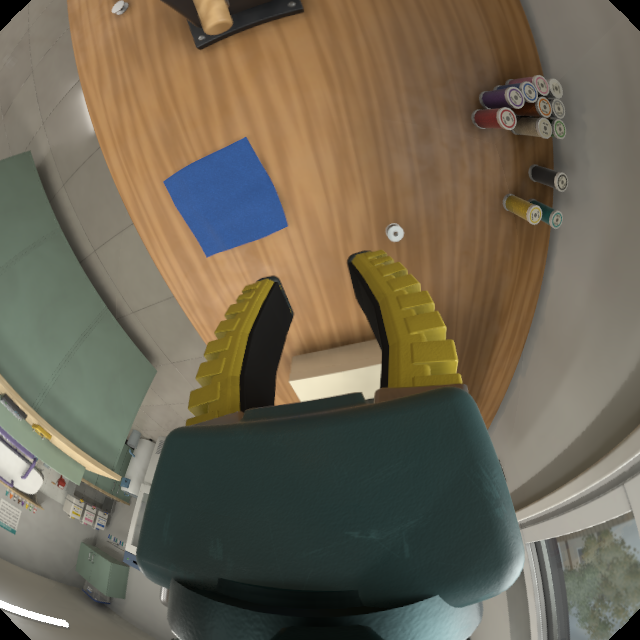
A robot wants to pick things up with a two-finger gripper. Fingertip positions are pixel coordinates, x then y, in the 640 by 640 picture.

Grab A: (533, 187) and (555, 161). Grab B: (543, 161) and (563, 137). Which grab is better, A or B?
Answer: A

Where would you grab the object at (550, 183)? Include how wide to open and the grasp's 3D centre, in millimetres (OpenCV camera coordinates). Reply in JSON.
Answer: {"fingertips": [[543, 192], [548, 159]], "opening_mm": 46, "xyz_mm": [290, -184, 206]}

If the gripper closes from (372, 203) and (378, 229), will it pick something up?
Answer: No

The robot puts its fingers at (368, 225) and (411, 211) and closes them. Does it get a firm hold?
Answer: No

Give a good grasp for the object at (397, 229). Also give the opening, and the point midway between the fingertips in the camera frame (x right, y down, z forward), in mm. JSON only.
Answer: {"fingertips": [[380, 241], [406, 221]], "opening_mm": 41, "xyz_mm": [89, -107, 294]}

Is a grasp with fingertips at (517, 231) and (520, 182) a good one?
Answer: Yes

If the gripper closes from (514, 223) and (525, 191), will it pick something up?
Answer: Yes

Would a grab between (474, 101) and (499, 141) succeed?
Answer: Yes

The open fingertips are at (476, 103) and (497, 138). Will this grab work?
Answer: Yes

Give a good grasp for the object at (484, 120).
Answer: [[471, 98], [507, 140]]

